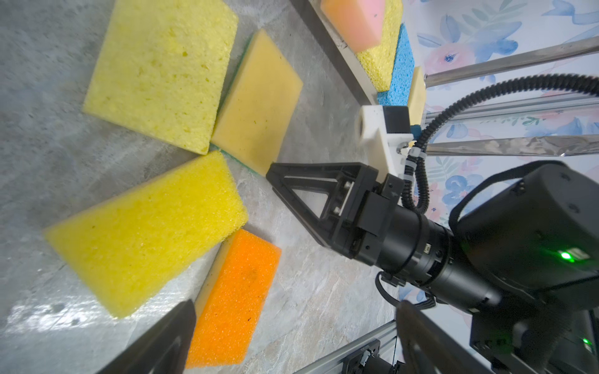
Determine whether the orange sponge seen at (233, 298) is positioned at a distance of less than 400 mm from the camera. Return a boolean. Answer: True
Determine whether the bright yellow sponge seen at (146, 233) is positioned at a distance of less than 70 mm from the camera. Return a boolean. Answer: False
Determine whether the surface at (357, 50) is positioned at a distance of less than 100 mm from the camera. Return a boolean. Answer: False
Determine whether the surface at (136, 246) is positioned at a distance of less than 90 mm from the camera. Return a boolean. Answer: False
